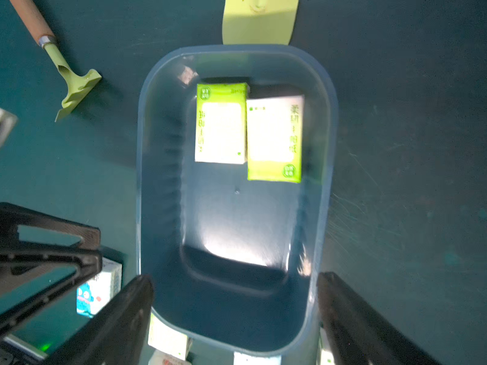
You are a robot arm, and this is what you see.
Should you shift left or right to be lined up with the wooden handle at [33, 20]? Answer: left
Determine if the end effector, advanced 10 centimeters along its pointing direction, would still be short of the wooden handle at [33, 20]. Return a boolean. Answer: true
